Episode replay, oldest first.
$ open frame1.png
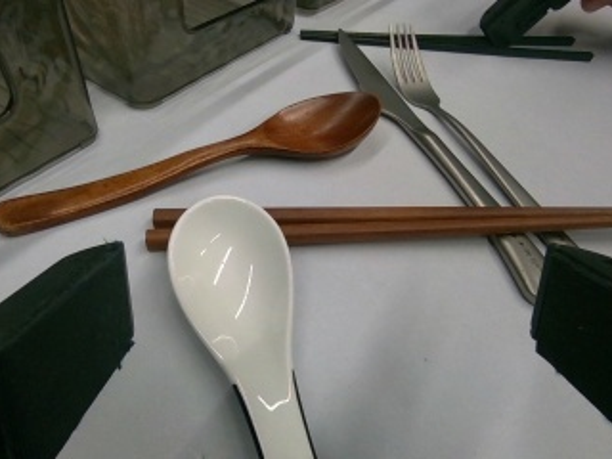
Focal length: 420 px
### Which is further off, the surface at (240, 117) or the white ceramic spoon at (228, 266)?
surface at (240, 117)

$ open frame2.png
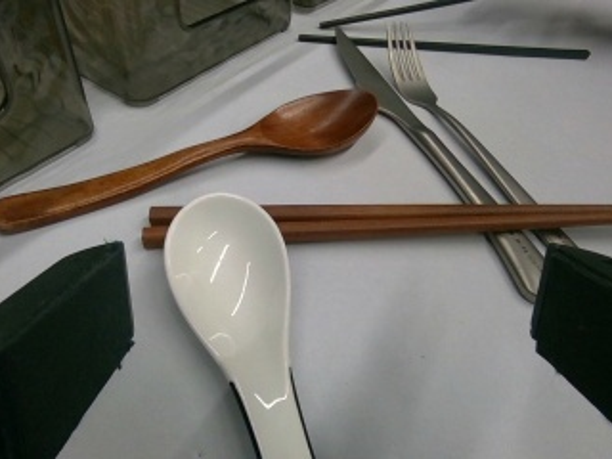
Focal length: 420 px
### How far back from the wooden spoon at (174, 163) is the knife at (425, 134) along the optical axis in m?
0.045

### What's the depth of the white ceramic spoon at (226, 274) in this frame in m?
0.145

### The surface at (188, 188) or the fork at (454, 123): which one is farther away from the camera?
fork at (454, 123)

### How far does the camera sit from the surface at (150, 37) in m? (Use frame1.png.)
0.199

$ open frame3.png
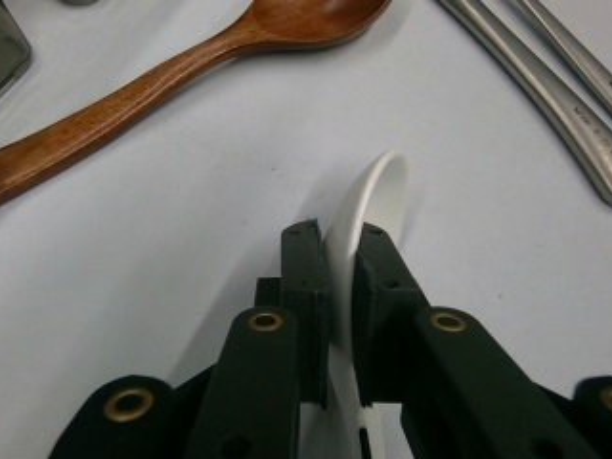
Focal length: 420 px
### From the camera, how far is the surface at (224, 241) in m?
0.127

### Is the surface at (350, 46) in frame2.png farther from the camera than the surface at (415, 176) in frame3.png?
yes

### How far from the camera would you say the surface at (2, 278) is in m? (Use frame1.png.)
0.146

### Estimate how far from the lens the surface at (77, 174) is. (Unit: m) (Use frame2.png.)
0.182

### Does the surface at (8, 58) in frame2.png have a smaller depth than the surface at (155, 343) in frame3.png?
no

